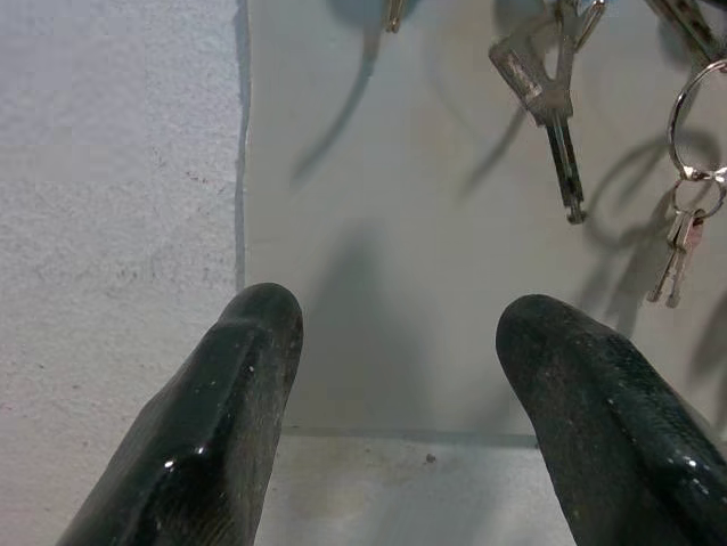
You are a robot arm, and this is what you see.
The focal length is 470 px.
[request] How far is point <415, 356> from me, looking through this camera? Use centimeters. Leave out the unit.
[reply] 21.1
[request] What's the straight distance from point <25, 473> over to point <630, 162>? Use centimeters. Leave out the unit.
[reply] 31.2
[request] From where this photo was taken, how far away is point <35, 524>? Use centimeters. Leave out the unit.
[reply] 24.2
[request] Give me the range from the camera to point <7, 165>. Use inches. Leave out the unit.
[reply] 7.2
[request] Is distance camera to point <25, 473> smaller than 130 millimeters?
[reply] No.
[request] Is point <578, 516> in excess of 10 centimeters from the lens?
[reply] No.
